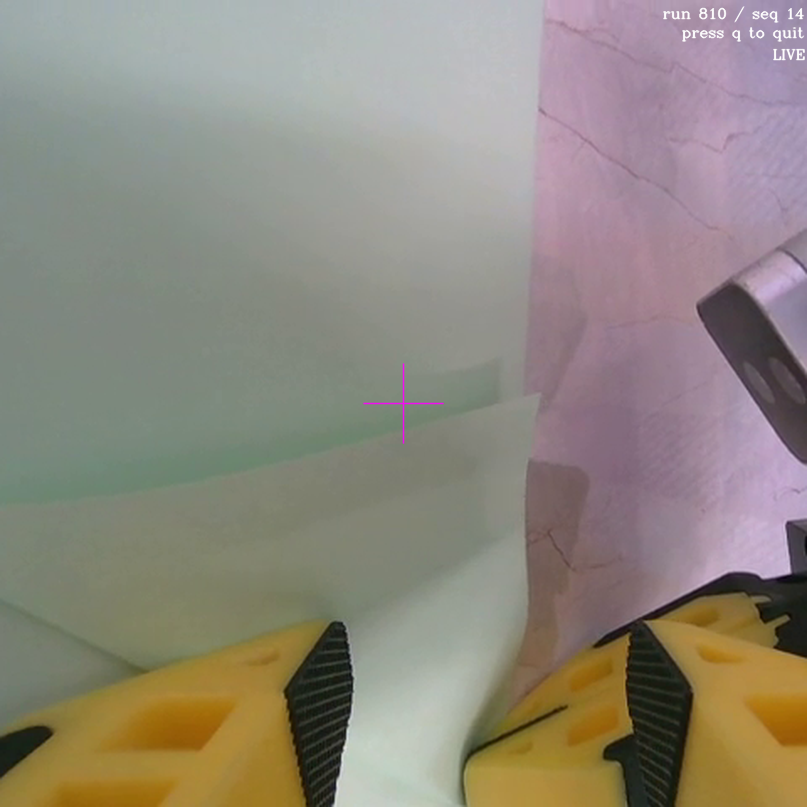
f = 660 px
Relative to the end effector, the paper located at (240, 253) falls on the left.
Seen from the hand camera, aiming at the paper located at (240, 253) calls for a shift up.
